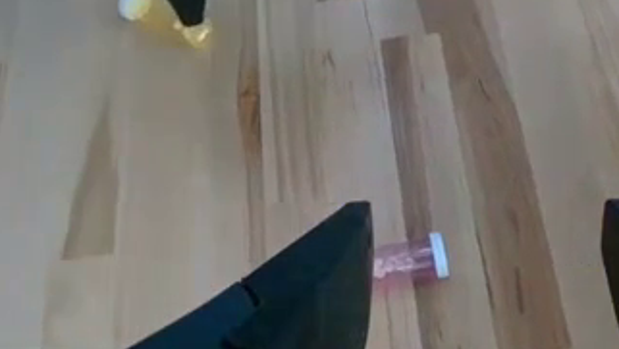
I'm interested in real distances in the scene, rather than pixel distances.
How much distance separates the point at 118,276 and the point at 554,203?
0.276 metres

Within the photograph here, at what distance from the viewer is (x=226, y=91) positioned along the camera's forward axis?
45.3 centimetres

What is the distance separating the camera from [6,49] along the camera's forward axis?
0.492 m

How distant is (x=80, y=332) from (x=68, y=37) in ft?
0.694

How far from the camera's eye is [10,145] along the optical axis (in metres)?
0.462

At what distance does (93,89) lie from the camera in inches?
18.47

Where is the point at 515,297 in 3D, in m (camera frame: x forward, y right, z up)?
(0.372, 0.126, -0.076)

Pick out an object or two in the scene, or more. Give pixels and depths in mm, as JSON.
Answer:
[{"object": "pink bottle", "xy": [409, 261], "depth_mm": 384}]

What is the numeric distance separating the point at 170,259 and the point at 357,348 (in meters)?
0.335

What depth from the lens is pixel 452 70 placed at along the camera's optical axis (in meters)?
0.432

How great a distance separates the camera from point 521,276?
376 millimetres

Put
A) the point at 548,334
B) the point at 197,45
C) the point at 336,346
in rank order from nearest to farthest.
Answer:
the point at 336,346, the point at 548,334, the point at 197,45

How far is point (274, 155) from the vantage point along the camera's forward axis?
430 millimetres

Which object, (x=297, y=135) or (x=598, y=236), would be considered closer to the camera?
(x=598, y=236)

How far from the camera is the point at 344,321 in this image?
0.281ft

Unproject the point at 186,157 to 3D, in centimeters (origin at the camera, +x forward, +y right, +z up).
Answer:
(43.9, -7.9, 1.3)

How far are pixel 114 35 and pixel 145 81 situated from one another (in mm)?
48

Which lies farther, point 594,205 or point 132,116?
point 132,116
